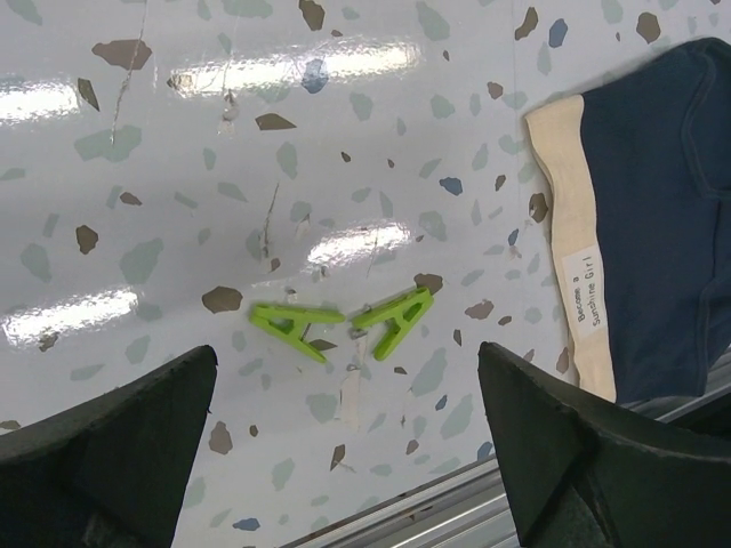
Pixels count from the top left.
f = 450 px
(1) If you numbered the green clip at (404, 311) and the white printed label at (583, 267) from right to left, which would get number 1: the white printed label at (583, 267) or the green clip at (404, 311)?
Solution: the white printed label
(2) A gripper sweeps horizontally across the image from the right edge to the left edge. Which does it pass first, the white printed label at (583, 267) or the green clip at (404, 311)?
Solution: the white printed label
